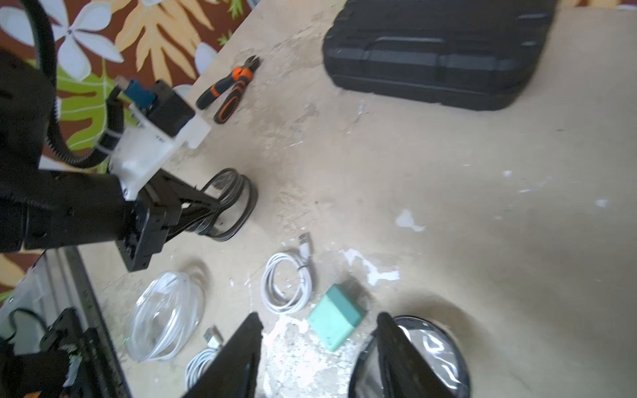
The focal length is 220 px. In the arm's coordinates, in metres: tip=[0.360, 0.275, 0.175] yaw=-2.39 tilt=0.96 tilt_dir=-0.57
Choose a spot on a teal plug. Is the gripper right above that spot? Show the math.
Teal plug: at (336, 318)
Going straight down, the gripper lands at: (370, 320)
Offset right in the picture ≈ -0.029 m
Offset up in the picture ≈ 0.001 m
Picture right, in the arm's axes = (cos(yaw), sin(yaw)) = (cos(-2.39), sin(-2.39)) = (-0.731, -0.683)
Picture up, in the arm's axes = (-sin(yaw), cos(yaw)) = (0.683, -0.731)
Move = offset right × picture right + offset up × picture up = -0.029 × (-0.731, -0.683) + 0.001 × (0.683, -0.731) = (0.022, 0.019) m
Goal = tip + move = (0.360, 0.275) + (0.022, 0.019) = (0.382, 0.294) m
Distance to move = √(0.022² + 0.019²) = 0.029 m
Lined up (within 0.02 m)? 0.029 ≥ 0.02, so no
